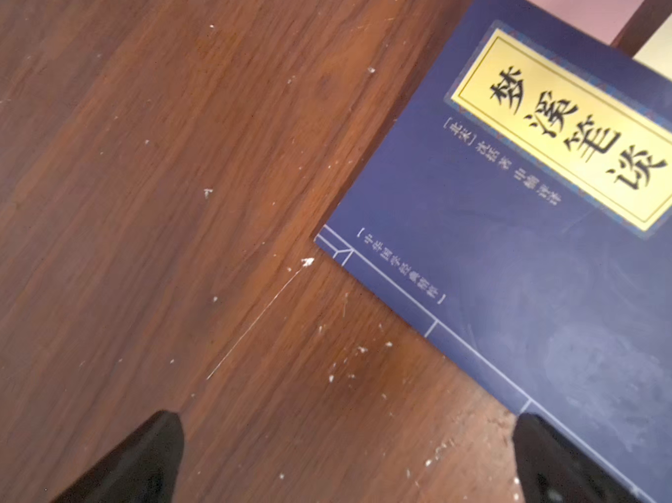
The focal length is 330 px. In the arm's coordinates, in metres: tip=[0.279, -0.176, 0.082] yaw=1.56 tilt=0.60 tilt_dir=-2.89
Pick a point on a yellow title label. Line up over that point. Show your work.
Yellow title label: at (623, 160)
Going straight down, the gripper lands at: (372, 348)
Offset right in the picture ≈ 0.107 m
Offset up in the picture ≈ 0.079 m
Picture right, in the arm's axes = (cos(yaw), sin(yaw)) = (cos(1.56), sin(1.56)) = (0.011, 1.000)
Picture up, in the arm's axes = (-sin(yaw), cos(yaw)) = (-1.000, 0.011)
Move = offset right × picture right + offset up × picture up = 0.107 × (0.011, 1.000) + 0.079 × (-1.000, 0.011) = (-0.078, 0.108) m
Target = tip + move = (0.279, -0.176) + (-0.078, 0.108) = (0.201, -0.068) m
Distance to move = √((-0.078)² + 0.108²) = 0.133 m
Lined up before the move (within 0.02 m)? 0.133 ≥ 0.02, so no
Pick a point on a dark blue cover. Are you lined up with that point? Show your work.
Dark blue cover: at (653, 339)
Going straight down, the gripper lands at: (372, 348)
Offset right in the picture ≈ 0.117 m
Offset up in the picture ≈ 0.010 m
Picture right, in the arm's axes = (cos(yaw), sin(yaw)) = (cos(1.56), sin(1.56)) = (0.011, 1.000)
Picture up, in the arm's axes = (-sin(yaw), cos(yaw)) = (-1.000, 0.011)
Move = offset right × picture right + offset up × picture up = 0.117 × (0.011, 1.000) + 0.010 × (-1.000, 0.011) = (-0.009, 0.117) m
Target = tip + move = (0.279, -0.176) + (-0.009, 0.117) = (0.270, -0.059) m
Distance to move = √((-0.009)² + 0.117²) = 0.117 m
Lined up (within 0.02 m)? 0.117 ≥ 0.02, so no
